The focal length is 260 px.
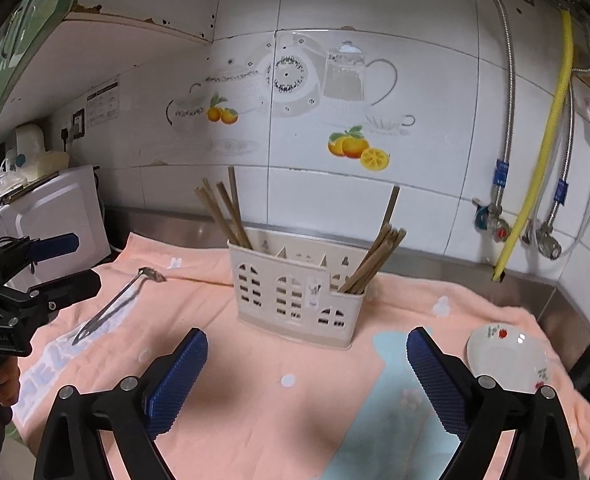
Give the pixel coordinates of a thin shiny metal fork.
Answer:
(105, 311)

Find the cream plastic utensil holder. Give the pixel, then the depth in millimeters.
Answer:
[294, 297], 333 millimeters

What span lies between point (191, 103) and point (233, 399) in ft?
1.629

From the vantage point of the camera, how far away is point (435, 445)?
197mm

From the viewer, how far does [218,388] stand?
0.281 m

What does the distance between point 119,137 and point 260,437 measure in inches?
26.49

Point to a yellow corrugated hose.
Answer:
(547,144)

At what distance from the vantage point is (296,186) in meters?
0.429

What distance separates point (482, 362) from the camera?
29.5 cm

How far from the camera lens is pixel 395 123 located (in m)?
0.341

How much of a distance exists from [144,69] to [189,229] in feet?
1.278

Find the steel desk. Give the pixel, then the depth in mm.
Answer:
(451, 268), 382 mm

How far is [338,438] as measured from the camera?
8.86 inches

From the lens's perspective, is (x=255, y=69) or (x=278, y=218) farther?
(x=278, y=218)

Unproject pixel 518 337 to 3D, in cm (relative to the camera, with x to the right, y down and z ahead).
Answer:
(41.4, 17.0, 30.8)

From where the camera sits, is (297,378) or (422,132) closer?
(297,378)

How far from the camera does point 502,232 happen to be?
0.284 metres

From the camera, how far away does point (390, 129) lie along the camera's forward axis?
34.6cm

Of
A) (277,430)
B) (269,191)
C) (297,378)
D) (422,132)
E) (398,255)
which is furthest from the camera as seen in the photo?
(269,191)

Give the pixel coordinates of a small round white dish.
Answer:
[509, 363]

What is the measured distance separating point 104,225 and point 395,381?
776mm

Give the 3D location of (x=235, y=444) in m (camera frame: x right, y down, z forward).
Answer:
(-0.070, 0.226, 0.212)
